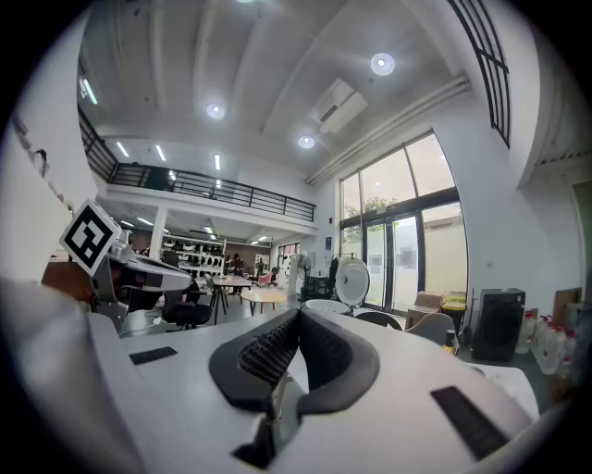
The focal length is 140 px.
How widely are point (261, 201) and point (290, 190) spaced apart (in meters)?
1.608

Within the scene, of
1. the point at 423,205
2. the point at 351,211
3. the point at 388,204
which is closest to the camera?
the point at 423,205

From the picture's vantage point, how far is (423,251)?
2814 mm

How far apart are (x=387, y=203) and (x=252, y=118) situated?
5.877 meters

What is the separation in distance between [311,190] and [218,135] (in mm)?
5071

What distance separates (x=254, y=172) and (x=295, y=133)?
2438mm

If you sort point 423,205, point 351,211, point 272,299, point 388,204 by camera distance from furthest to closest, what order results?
point 351,211 > point 388,204 > point 423,205 > point 272,299

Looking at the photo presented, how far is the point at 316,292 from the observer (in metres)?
5.615

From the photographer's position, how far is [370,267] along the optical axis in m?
4.160

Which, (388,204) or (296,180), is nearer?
(388,204)

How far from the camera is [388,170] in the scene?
3954mm

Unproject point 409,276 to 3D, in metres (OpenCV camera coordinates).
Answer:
(2.856, 0.921, 3.039)

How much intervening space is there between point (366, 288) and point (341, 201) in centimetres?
568.4

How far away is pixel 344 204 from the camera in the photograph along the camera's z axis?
574.1 cm

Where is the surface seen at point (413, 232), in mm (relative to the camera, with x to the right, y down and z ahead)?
(3020, -211, 3127)

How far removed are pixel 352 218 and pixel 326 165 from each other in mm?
2645

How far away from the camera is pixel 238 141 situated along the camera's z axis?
16.709 feet

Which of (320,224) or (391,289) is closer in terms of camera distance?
(391,289)

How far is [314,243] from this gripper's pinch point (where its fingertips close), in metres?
6.532

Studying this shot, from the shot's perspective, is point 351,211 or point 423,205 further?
point 351,211

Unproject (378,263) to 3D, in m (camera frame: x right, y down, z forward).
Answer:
(2.426, 0.688, 3.919)

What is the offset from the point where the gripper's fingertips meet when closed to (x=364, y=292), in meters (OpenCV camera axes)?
(0.377, 0.235, 0.616)

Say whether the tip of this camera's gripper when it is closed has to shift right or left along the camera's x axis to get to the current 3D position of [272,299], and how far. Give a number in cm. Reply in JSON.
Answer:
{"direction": "left", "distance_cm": 35.4}

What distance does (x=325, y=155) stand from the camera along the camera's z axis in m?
6.096

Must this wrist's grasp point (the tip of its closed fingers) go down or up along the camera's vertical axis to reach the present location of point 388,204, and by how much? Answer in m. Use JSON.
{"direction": "up", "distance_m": 1.197}

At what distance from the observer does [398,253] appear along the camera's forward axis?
135.03 inches

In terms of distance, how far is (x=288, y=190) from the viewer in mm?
6419
